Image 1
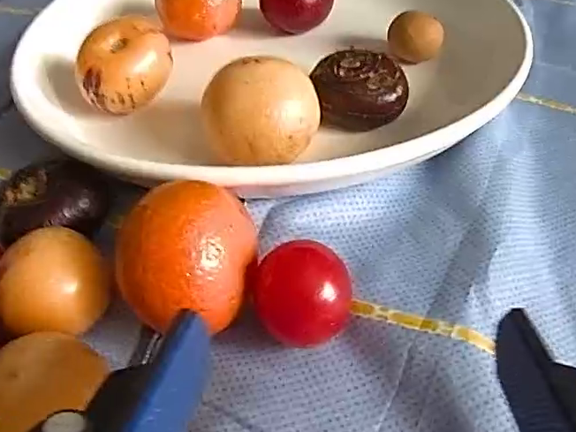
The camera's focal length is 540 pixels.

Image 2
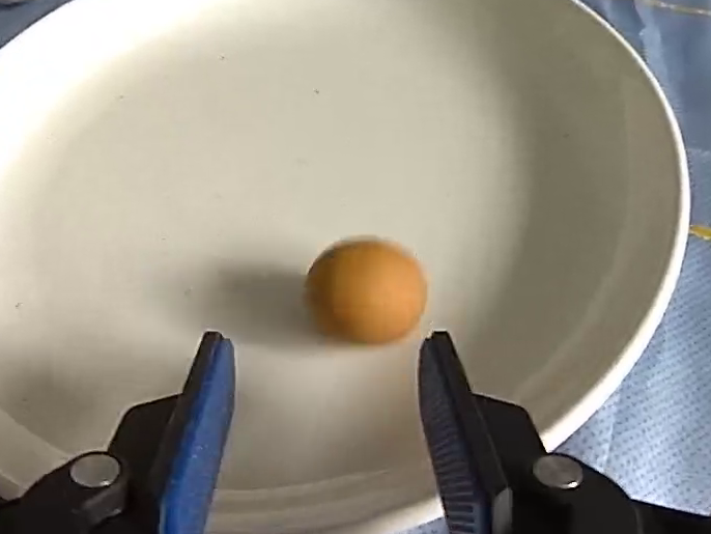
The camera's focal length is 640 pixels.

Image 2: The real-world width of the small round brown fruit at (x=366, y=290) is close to 3.1 centimetres.
